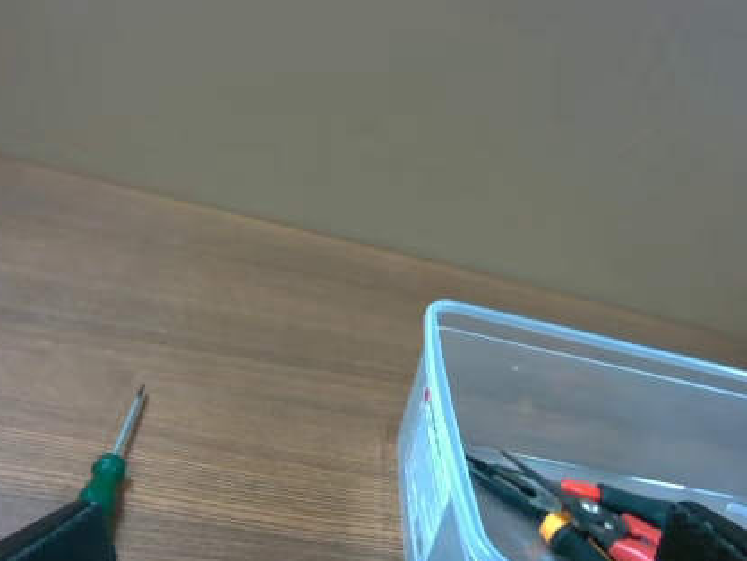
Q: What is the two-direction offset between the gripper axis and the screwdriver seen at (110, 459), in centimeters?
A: To line the gripper up with the screwdriver seen at (110, 459) in its own frame, it should move 13.5 cm to the left and 11.1 cm down.
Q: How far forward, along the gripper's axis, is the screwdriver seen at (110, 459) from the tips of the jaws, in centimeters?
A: Approx. 15.2 cm.
